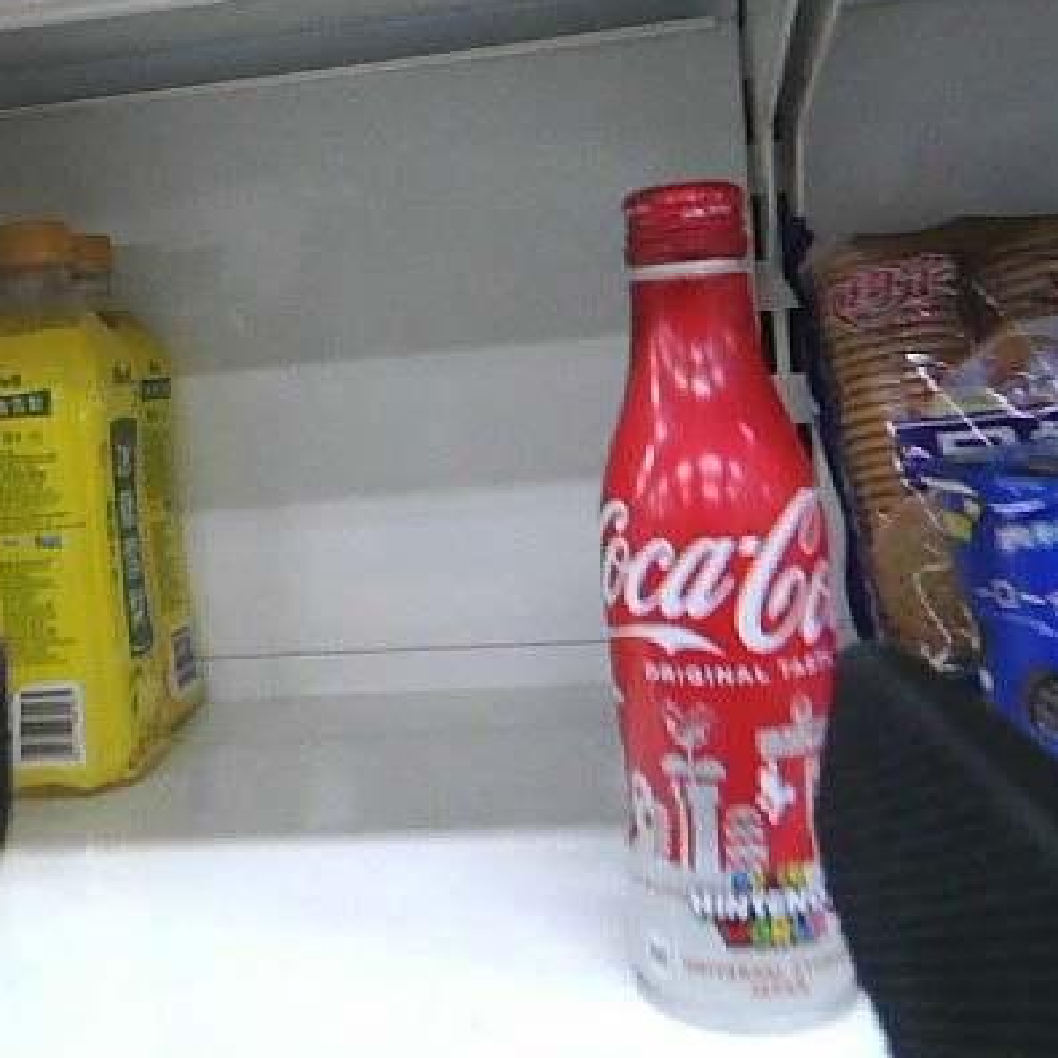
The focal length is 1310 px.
Find the true width of the coke.
Approx. 49 mm.
I'd like the real length of the coke, please.
Approx. 187 mm.
How far is the yellow label seen at (x=44, y=384) to the coke seen at (x=716, y=585)?
Approx. 288 mm.
I want to know how far the yellow label seen at (x=44, y=384) is from the camera.
Approx. 484 mm.
Give the depth of the coke relative to the camera.
Approx. 286 mm.
